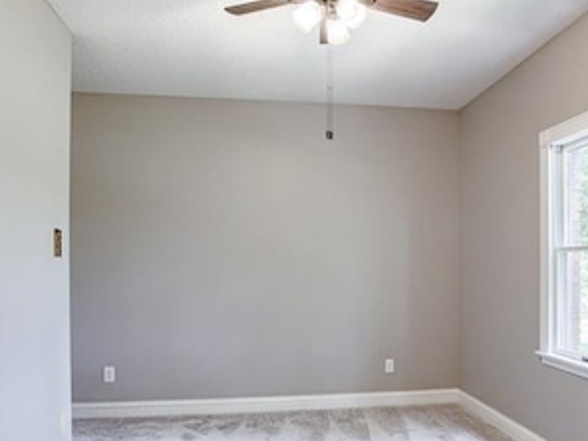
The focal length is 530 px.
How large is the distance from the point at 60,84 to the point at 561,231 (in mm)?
3101

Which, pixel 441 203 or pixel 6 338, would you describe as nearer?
pixel 6 338

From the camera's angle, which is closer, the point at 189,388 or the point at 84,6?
the point at 84,6

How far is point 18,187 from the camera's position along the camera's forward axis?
8.83ft

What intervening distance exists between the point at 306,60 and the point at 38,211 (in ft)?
6.43

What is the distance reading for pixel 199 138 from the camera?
4679mm

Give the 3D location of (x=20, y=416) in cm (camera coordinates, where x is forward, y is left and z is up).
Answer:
(261, 127, -94)

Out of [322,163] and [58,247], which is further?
[322,163]

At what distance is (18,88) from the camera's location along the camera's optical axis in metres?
2.76

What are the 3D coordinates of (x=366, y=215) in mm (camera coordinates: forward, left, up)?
(4691, -664, 27)

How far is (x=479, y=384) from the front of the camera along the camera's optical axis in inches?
163

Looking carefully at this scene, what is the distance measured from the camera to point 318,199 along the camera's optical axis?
15.4 ft

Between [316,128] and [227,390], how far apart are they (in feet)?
7.77

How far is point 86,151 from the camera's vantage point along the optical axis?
4642mm

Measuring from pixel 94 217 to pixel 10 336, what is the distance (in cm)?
213

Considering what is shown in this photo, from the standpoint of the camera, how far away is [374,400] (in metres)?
4.49

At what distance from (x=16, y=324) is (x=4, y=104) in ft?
3.26

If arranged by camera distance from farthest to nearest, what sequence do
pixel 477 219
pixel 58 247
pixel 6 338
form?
pixel 477 219, pixel 58 247, pixel 6 338

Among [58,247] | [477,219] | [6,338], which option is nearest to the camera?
[6,338]

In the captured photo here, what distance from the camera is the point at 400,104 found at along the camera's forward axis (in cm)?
472

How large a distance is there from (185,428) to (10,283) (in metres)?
2.02

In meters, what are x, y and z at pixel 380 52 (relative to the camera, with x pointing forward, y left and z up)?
(3.61, -0.59, 1.09)

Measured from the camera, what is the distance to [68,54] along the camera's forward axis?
11.4ft
